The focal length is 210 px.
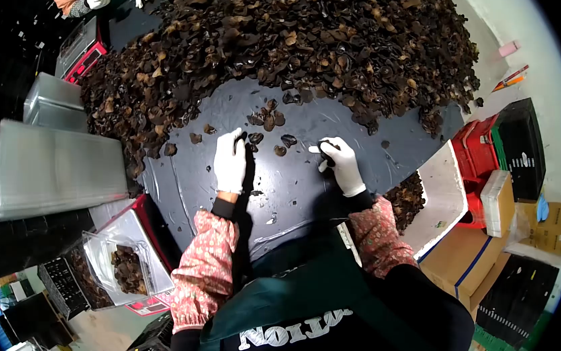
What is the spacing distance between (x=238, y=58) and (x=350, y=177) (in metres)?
0.39

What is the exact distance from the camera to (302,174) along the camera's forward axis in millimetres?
501

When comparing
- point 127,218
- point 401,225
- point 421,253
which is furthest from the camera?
point 401,225

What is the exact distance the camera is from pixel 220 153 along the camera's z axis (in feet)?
1.37

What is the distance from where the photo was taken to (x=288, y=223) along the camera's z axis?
500 millimetres

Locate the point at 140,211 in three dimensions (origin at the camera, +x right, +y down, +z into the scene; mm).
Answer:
(-344, 90, 418)

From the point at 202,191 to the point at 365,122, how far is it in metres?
0.45

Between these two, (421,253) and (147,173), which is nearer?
(147,173)

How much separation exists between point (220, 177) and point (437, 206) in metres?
1.12

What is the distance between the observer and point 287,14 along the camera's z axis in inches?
13.72

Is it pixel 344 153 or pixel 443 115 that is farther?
pixel 443 115

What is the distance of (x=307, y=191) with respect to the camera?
1.641ft

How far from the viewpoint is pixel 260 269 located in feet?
1.35

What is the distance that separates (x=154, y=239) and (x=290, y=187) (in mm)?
359

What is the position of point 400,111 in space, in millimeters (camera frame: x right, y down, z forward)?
(346, -180, 494)

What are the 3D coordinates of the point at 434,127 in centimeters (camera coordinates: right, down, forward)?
(47.7, -14.5, 48.8)

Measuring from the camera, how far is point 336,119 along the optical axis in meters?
0.50

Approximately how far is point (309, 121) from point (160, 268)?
520 mm

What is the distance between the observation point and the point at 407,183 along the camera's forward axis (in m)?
0.91

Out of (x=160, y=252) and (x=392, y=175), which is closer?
(x=160, y=252)

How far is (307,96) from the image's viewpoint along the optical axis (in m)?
0.50

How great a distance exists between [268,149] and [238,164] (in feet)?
0.38

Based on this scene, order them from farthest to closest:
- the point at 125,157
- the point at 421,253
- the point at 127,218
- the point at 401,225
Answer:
the point at 401,225 → the point at 421,253 → the point at 125,157 → the point at 127,218
